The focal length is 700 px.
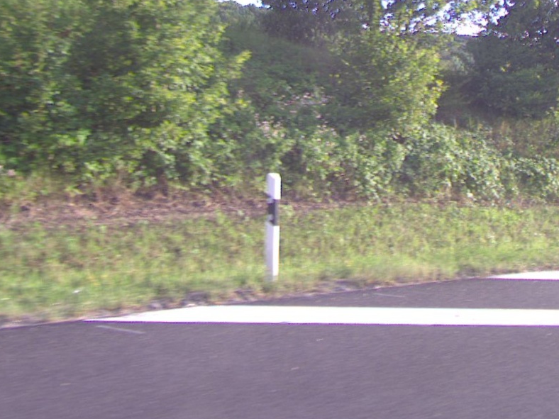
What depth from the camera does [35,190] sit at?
346 inches

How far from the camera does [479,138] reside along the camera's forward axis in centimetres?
1321

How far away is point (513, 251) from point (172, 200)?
442cm

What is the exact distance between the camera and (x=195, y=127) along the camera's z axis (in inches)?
396

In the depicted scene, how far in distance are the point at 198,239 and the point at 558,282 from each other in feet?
13.7

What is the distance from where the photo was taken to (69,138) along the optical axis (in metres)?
8.93

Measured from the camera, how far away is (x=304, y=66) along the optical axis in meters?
13.4

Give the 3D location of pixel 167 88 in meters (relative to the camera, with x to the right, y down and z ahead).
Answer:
(-1.48, -1.53, 9.03)

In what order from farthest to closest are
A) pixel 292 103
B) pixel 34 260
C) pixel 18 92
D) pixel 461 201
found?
1. pixel 461 201
2. pixel 292 103
3. pixel 18 92
4. pixel 34 260

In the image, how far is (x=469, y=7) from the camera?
1382 cm

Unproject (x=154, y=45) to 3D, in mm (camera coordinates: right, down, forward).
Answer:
(-1730, -2184, 9488)

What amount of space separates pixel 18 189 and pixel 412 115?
21.1 feet

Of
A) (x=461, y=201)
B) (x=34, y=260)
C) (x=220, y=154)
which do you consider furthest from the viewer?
(x=461, y=201)

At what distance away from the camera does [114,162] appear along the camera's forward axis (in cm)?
939

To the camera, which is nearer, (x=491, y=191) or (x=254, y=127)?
(x=254, y=127)

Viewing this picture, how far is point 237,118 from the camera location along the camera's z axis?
36.1 feet

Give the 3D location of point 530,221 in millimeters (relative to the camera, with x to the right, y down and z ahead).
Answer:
(4274, 181, 11940)

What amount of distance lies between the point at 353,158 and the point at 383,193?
742 mm

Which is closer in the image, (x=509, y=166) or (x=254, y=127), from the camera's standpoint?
(x=254, y=127)

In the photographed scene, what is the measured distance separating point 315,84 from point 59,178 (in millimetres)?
5414

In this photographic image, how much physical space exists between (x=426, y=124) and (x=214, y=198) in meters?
4.94

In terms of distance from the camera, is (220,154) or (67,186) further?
(220,154)

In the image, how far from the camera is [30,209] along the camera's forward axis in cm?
849
